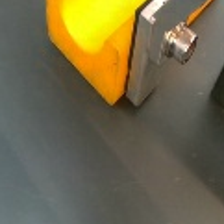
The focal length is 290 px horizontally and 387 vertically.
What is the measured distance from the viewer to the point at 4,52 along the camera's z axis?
14.7 cm

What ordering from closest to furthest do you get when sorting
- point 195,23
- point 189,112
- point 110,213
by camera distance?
point 110,213, point 189,112, point 195,23

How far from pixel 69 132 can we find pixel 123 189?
31mm

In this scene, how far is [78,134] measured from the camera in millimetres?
131

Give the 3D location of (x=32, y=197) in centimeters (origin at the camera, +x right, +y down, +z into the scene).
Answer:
(-3.2, 2.6, 11.6)

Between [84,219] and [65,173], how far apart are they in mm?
17

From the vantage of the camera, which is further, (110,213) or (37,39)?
(37,39)

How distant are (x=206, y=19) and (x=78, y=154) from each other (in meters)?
0.102

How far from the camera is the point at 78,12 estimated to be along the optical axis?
14.3cm

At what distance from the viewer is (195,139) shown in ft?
0.453

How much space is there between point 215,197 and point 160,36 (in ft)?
0.185

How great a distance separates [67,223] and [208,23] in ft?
0.391

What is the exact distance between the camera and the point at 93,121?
136 millimetres

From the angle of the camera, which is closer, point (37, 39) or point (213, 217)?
point (213, 217)

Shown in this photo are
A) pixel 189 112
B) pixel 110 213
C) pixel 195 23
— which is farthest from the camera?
pixel 195 23

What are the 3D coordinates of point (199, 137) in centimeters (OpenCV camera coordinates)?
(4.0, 0.9, 13.9)

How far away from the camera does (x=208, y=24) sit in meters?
0.174

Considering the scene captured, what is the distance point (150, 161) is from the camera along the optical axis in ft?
0.426

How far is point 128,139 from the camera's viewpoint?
13.4 cm

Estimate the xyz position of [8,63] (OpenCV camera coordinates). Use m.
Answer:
(-0.053, -0.019, 0.144)

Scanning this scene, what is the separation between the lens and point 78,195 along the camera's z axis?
11.9 centimetres

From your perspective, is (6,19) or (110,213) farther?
(6,19)

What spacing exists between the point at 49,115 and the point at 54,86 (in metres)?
0.014
